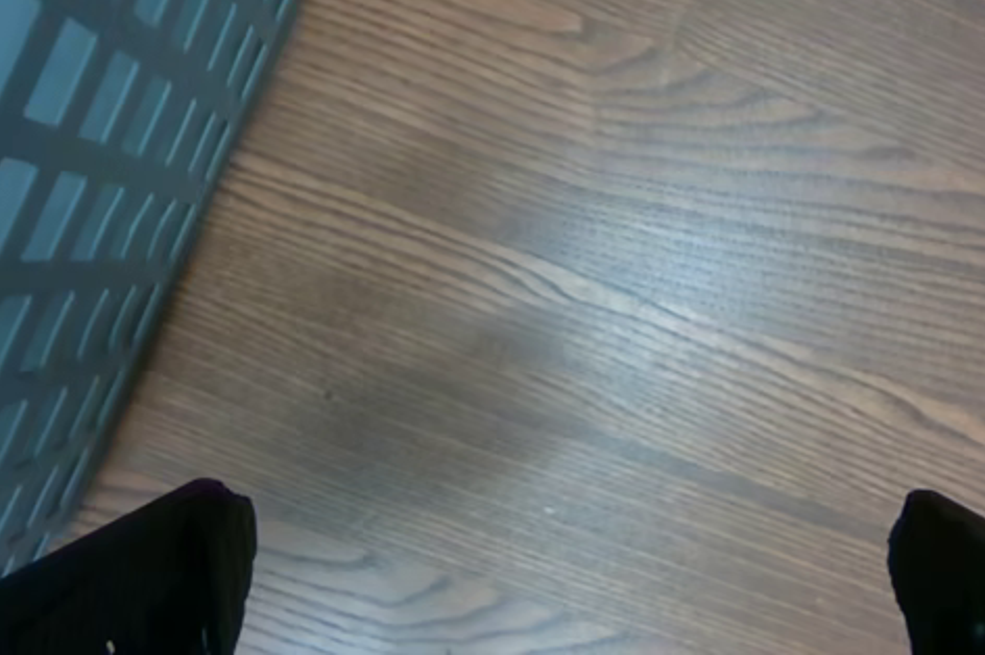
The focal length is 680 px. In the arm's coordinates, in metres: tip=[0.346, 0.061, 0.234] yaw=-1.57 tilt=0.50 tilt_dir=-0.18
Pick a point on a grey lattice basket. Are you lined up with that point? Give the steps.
Grey lattice basket: at (97, 15)
Spot straight below the gripper: (514, 365)
Offset right in the picture ≈ -0.110 m
Offset up in the picture ≈ 0.101 m
Picture right, in the arm's axes = (cos(yaw), sin(yaw)) = (cos(-1.57), sin(-1.57)) = (0.001, -1.000)
Picture up, in the arm's axes = (-sin(yaw), cos(yaw)) = (1.000, 0.001)
Move = offset right × picture right + offset up × picture up = -0.110 × (0.001, -1.000) + 0.101 × (1.000, 0.001) = (0.101, 0.110) m
Goal = tip + move = (0.346, 0.061) + (0.101, 0.110) = (0.447, 0.171) m
Distance to move = √(0.101² + 0.110²) = 0.149 m
Lined up (within 0.02 m)? 0.149 ≥ 0.02, so no
